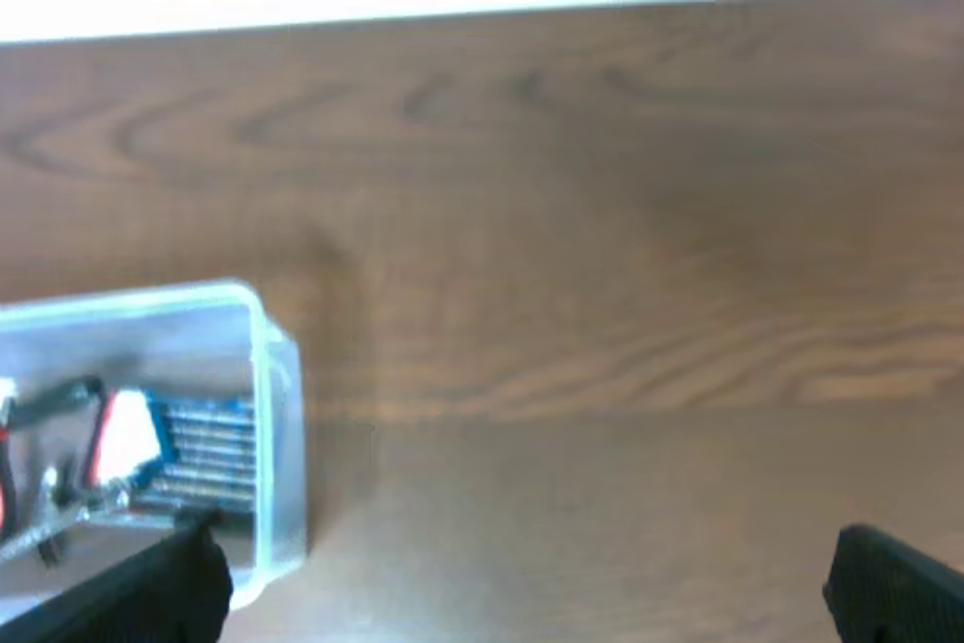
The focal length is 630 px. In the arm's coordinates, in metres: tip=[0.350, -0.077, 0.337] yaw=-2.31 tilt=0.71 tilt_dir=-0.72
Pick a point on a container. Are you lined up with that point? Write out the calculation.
Container: pixel (181, 340)
Going straight down, the gripper lands at: (536, 538)
Offset right in the picture: about -0.249 m
Offset up in the picture: about 0.133 m
Picture right, in the arm's axes = (cos(yaw), sin(yaw)) = (cos(-2.31), sin(-2.31)) = (-0.674, -0.739)
Picture up, in the arm's axes = (-sin(yaw), cos(yaw)) = (0.739, -0.674)
Move = offset right * picture right + offset up * picture up = -0.249 * (-0.674, -0.739) + 0.133 * (0.739, -0.674) = (0.266, 0.094) m
New position = tip + move = (0.350, -0.077) + (0.266, 0.094) = (0.616, 0.017) m
Length of the move = sqrt(0.266^2 + 0.094^2) = 0.282 m
Lined up (within 0.02 m)? 0.282 >= 0.02, so no
